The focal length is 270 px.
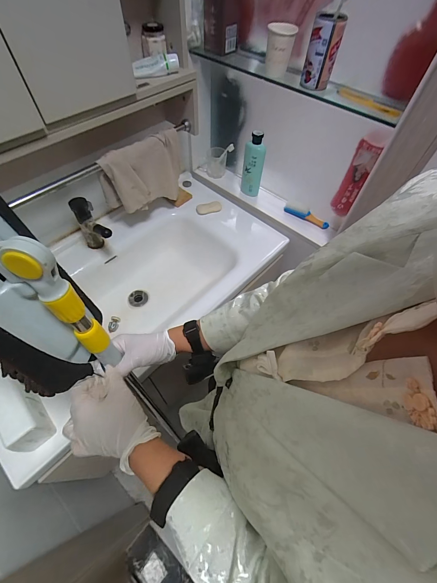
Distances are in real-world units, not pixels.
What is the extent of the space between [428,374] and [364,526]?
0.317 feet

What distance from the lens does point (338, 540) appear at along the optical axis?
162 millimetres

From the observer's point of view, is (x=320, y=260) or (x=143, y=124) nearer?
(x=320, y=260)

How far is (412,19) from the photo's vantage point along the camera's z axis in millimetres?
549

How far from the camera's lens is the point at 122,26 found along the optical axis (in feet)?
1.898

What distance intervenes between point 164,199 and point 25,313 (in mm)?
719

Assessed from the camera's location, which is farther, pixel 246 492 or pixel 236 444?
pixel 236 444

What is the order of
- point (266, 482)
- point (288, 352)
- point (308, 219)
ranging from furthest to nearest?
1. point (308, 219)
2. point (288, 352)
3. point (266, 482)

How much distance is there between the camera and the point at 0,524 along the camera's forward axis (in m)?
0.488

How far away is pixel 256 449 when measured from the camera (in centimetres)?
24.1

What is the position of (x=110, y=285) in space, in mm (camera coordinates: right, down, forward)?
(-350, -19, 862)

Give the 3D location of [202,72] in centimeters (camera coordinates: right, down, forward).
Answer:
(-4.8, -65.1, 78.8)

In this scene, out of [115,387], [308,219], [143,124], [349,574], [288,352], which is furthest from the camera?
[308,219]

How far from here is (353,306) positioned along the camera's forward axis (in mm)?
223

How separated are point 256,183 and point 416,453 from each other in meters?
0.924

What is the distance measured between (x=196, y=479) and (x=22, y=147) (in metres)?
0.610

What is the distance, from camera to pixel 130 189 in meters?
0.735

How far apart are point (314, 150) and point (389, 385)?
0.914 metres

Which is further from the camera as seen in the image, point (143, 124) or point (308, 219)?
point (308, 219)

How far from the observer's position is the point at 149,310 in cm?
88.5

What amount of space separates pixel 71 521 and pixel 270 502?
0.732m

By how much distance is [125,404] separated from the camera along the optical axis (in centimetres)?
35.1

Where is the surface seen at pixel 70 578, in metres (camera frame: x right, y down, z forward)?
(-0.264, 0.512, 0.475)
